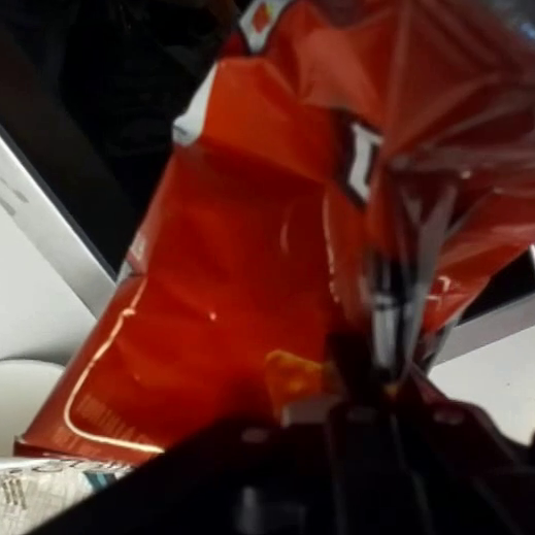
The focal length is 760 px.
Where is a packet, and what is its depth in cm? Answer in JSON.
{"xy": [449, 67], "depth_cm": 11.9}
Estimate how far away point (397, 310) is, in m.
0.13
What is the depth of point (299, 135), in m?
0.14
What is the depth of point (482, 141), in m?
0.12
